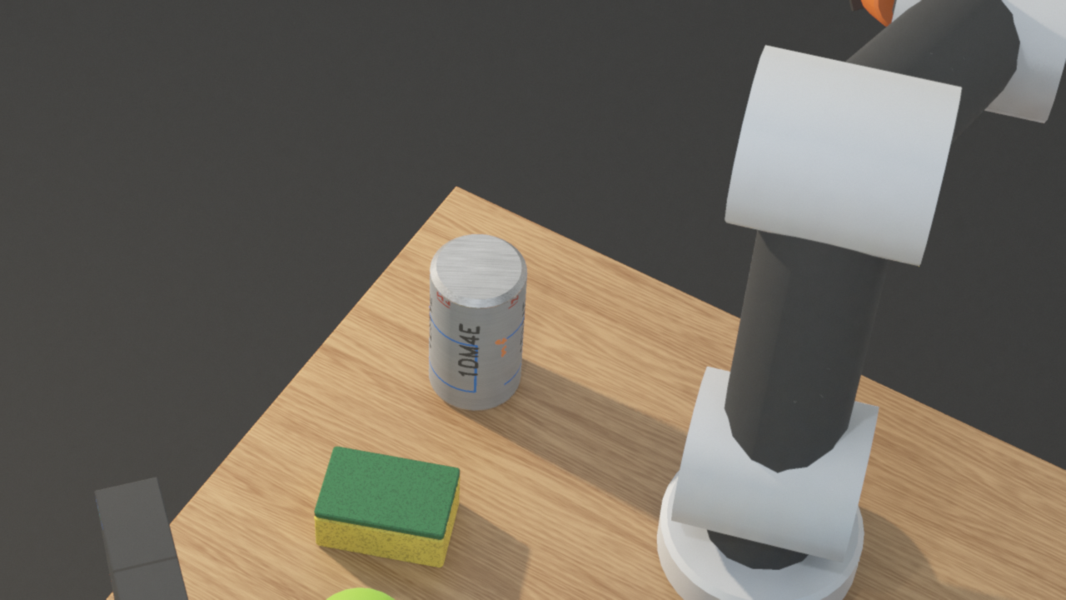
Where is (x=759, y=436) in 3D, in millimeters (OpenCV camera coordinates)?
(140, 84, 1394)

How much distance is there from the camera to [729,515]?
142.7cm

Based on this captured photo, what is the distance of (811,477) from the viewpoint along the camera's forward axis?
140.5 cm

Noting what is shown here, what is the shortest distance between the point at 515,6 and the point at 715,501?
1.673 metres

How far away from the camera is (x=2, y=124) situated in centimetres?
282.7

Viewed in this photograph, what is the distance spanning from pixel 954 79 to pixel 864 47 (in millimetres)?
61

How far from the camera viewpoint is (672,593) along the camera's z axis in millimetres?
1510

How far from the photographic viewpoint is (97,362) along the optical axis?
259.2 centimetres

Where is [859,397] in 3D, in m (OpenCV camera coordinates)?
(0.235, 0.070, 1.623)

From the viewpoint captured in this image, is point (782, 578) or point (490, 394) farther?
point (490, 394)

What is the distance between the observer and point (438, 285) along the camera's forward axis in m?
1.517

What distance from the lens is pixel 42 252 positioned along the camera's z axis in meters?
2.694

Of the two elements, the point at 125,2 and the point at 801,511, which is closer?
the point at 801,511

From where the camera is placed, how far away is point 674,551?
149.1cm

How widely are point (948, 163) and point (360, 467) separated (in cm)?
151.3

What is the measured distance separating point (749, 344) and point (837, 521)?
0.134 meters

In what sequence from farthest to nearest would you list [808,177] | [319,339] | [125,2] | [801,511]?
1. [125,2]
2. [319,339]
3. [801,511]
4. [808,177]

